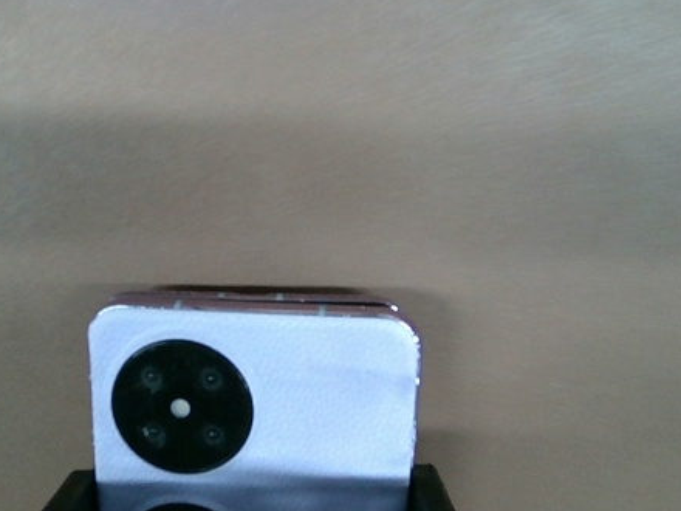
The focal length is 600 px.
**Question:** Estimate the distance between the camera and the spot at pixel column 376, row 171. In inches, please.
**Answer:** roughly 5.5 in

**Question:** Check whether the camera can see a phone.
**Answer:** yep

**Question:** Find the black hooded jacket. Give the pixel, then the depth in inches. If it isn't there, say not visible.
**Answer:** not visible

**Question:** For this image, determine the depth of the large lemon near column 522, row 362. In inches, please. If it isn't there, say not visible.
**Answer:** not visible

